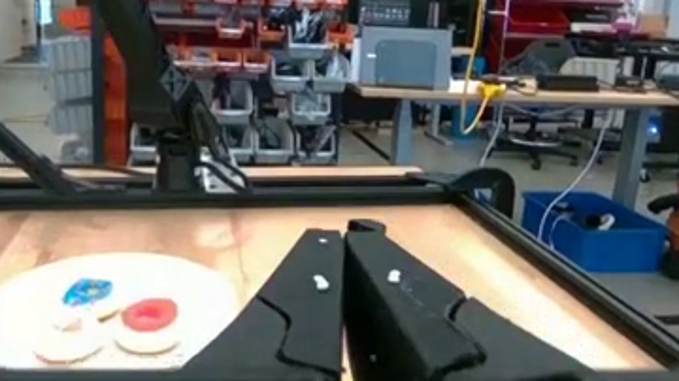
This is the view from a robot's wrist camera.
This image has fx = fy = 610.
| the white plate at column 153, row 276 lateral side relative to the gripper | left |
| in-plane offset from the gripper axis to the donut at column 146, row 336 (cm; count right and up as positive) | (-11, -23) |
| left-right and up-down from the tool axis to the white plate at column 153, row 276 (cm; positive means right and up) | (-12, -24) |
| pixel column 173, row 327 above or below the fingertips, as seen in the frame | below |
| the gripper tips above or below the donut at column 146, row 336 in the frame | above |
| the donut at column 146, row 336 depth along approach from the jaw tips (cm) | 27 |
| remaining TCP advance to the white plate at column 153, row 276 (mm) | 359 |
